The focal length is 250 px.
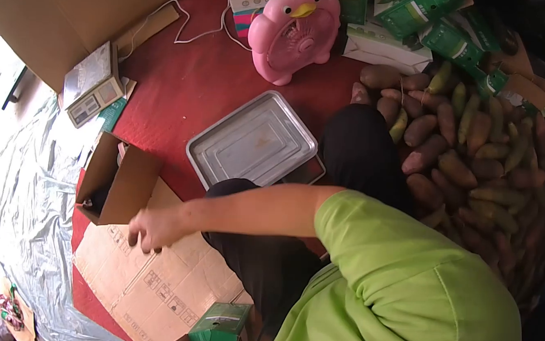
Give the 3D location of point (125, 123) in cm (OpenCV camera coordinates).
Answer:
(-61.5, -18.4, 90.2)

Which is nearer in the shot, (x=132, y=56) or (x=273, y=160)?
(x=273, y=160)

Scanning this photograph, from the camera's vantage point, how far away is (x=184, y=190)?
0.845 metres

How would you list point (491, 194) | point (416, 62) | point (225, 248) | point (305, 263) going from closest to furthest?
point (305, 263) → point (225, 248) → point (491, 194) → point (416, 62)

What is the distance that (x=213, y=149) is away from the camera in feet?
2.457

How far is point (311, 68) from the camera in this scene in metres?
0.912

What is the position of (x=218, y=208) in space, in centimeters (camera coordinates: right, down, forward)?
(-6.7, 4.7, 30.9)

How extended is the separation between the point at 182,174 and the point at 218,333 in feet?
1.787

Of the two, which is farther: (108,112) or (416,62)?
(108,112)

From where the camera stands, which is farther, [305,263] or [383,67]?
[383,67]

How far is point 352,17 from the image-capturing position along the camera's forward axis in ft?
2.413

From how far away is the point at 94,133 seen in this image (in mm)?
914

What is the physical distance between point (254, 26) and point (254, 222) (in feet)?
1.849

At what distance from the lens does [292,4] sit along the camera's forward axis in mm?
564

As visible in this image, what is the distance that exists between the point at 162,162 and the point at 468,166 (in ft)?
3.684

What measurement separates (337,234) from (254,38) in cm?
60.5

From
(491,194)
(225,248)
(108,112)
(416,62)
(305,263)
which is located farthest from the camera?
(108,112)

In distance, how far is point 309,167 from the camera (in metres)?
0.740

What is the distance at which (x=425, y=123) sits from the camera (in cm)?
73.5

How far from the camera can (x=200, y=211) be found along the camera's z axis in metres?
0.310

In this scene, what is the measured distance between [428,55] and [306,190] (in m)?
0.829

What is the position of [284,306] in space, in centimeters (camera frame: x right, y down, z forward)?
(1.8, 24.1, 39.9)

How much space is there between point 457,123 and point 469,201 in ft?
0.948
